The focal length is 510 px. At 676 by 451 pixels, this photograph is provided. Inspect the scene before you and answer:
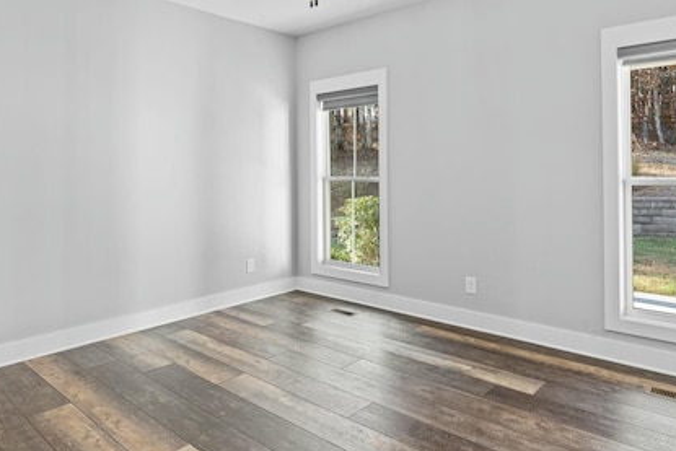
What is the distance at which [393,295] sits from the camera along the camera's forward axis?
4.48 meters

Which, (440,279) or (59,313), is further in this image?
(440,279)

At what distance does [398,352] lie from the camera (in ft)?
11.4

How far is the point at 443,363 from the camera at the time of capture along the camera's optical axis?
330 centimetres

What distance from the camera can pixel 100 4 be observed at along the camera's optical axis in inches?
136

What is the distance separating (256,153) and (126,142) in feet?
4.30

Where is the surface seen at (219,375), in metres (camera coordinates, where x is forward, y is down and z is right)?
(3.08, 0.89, -0.72)

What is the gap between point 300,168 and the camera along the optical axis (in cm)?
512

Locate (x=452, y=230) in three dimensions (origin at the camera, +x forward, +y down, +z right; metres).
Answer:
(4.08, 0.03, 0.89)

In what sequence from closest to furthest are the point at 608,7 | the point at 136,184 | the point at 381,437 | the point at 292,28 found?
the point at 381,437, the point at 608,7, the point at 136,184, the point at 292,28

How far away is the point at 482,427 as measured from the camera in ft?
8.33

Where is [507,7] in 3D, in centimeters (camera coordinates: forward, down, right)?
(362, -159, 122)

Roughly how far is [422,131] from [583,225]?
1400 millimetres

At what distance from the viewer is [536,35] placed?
3520 millimetres

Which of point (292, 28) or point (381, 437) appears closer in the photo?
point (381, 437)

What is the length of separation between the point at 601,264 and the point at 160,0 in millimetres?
3734

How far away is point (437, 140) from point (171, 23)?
2.36m

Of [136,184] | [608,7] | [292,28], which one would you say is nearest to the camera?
[608,7]

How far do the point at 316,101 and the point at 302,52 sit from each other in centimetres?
55

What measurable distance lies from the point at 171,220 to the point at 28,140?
124 cm

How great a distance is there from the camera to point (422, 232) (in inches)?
168

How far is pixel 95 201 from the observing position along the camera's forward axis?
3.57 m
